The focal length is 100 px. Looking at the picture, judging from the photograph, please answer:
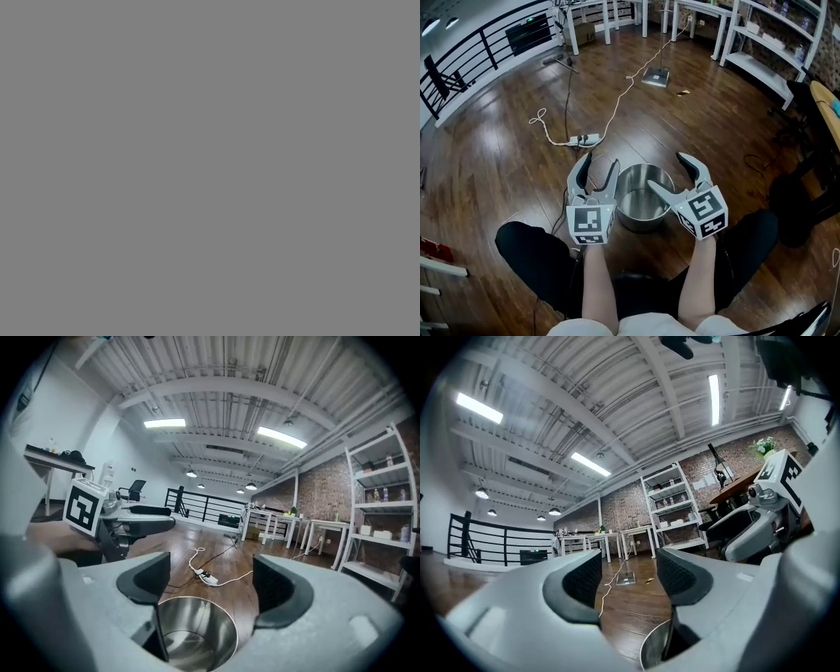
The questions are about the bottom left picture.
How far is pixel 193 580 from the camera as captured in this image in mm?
660

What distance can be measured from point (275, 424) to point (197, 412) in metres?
2.004

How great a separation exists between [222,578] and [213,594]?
8.68 inches

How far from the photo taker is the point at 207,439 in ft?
9.371

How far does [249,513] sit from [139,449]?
13.076ft

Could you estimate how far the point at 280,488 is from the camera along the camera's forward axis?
380.6 centimetres

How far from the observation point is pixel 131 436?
2282 mm

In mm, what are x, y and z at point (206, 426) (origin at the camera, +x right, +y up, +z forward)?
(-94, 2294, 2502)

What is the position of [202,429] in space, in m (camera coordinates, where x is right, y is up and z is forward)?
(-0.243, 2.313, 2.671)

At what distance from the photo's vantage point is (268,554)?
4.709 feet

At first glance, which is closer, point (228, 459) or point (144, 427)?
point (144, 427)

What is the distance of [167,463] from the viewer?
4.485 meters

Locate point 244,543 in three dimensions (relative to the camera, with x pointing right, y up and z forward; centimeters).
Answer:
(70.2, -81.3, 187.7)

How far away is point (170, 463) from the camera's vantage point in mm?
4685

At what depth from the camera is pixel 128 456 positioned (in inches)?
95.65

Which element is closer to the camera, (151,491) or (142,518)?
(142,518)

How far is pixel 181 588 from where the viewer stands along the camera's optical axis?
21.39 inches

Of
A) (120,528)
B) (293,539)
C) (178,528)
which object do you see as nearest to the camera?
(120,528)

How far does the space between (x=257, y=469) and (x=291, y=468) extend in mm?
1647

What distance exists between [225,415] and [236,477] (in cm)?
375.4

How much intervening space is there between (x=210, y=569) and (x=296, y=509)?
11.197 ft

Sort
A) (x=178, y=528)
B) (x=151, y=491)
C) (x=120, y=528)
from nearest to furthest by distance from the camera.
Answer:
1. (x=120, y=528)
2. (x=178, y=528)
3. (x=151, y=491)

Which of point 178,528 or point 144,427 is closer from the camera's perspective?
point 178,528
